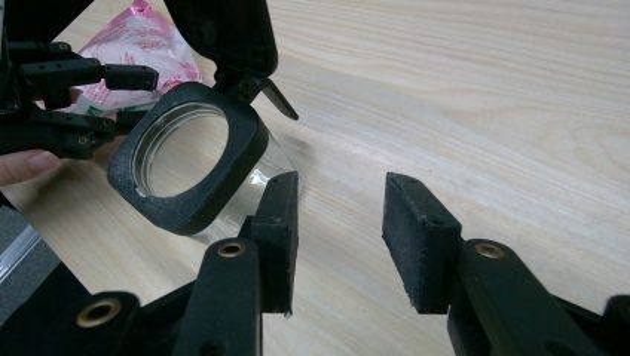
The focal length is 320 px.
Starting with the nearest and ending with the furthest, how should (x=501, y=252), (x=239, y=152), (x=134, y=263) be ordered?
1. (x=501, y=252)
2. (x=239, y=152)
3. (x=134, y=263)

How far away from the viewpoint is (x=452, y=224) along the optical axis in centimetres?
7.4

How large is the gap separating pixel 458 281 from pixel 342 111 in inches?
7.60

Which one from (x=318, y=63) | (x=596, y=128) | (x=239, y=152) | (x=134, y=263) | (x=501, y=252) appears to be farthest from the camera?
(x=318, y=63)

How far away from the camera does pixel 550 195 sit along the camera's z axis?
18.5 centimetres

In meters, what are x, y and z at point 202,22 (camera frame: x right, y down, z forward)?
(-0.056, -0.077, 0.160)

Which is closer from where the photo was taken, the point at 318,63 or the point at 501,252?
the point at 501,252

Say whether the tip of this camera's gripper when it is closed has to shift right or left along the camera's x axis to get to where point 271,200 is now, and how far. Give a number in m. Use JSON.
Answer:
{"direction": "left", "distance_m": 0.020}

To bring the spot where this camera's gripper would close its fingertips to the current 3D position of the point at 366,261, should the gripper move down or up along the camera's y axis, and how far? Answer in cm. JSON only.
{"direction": "down", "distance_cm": 4.5}

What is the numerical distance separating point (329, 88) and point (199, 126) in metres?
0.118

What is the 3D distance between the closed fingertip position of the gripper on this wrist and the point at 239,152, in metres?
0.062

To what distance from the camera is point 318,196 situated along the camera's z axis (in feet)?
0.735

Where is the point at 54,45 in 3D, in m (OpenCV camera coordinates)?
(-0.209, -0.106, 0.257)

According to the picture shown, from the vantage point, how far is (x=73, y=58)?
0.262m

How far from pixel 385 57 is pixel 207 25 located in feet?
0.501

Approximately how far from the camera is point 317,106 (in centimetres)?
25.9

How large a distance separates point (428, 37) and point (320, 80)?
0.093 m

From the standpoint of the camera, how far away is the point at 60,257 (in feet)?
0.862

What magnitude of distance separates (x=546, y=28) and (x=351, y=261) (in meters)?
0.219

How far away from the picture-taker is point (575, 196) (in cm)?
18.1

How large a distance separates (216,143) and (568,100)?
25.5 cm

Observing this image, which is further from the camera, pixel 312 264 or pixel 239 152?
pixel 312 264

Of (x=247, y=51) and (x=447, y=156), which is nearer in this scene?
(x=247, y=51)

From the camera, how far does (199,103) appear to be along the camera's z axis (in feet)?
0.582

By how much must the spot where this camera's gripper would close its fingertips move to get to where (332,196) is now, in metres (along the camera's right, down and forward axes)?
(0.003, 0.006, 0.109)

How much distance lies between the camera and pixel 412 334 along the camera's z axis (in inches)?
6.84

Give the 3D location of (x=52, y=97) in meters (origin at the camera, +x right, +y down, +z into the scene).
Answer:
(-0.207, -0.064, 0.254)
